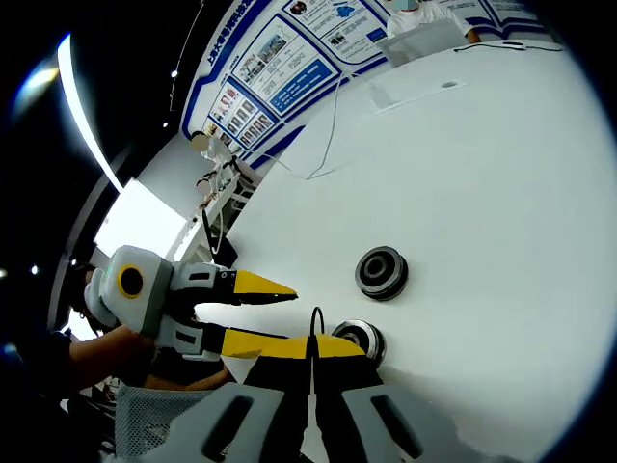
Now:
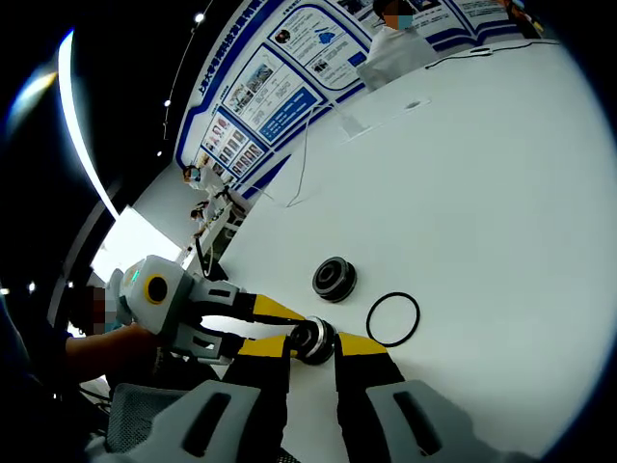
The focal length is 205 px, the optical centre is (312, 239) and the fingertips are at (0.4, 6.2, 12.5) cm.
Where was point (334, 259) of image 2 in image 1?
[383, 250]
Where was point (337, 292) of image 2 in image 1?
[389, 291]
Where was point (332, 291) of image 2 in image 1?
[384, 290]
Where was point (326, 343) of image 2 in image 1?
[376, 354]
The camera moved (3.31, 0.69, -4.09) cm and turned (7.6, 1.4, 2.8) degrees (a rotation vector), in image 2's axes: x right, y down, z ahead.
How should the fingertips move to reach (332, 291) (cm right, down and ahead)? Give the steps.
Same point in image 1: (384, 290)
Lens distortion: too large to triangulate
Depth by eye: about 17.4 cm
Right of the camera: about 1.7 cm
Down from the camera: about 4.6 cm
Offset = (right, down, depth) - fingertips = (1.7, 4.6, 17.4) - (0.4, 6.2, 12.5) = (1.3, -1.6, 4.9) cm
Is that point where the fingertips would close? no
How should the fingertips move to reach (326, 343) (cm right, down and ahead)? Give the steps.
Same point in image 1: (376, 354)
Lens distortion: too large to triangulate
Depth by eye: about 14.5 cm
Right of the camera: about 1.1 cm
Down from the camera: about 8.1 cm
Offset = (right, down, depth) - fingertips = (1.1, 8.1, 14.5) - (0.4, 6.2, 12.5) = (0.7, 1.9, 2.0) cm
Is that point where the fingertips would close? no
